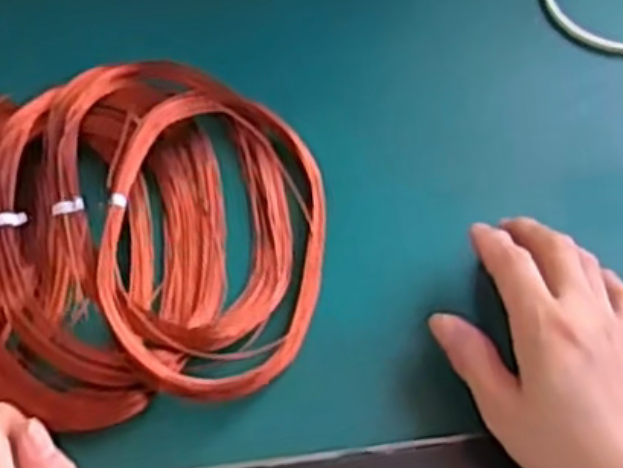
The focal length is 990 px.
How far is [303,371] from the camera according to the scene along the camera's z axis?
0.465 m

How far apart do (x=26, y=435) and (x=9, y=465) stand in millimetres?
14

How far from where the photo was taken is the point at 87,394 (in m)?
0.433

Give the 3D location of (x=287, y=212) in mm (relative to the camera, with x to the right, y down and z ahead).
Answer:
(-12, -11, 497)

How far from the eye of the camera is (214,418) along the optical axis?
0.458m

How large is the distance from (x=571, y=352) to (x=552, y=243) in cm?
6.4

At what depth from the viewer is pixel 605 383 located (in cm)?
41.5

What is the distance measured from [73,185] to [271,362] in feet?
0.420

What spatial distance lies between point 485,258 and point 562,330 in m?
0.052

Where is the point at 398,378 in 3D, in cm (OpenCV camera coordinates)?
(4.1, 6.8, 46.4)

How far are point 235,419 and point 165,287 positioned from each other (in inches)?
2.80

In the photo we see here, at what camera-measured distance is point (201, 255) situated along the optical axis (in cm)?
48.1

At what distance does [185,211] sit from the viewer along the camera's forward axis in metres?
0.495

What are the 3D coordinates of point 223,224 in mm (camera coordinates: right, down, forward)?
(-44, -4, 491)

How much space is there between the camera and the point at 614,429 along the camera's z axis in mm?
408

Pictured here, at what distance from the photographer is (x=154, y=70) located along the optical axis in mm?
508

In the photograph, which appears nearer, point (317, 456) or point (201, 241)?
point (317, 456)

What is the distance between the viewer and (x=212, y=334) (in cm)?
46.1

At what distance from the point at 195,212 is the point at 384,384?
127 mm

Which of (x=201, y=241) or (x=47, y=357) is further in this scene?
(x=201, y=241)
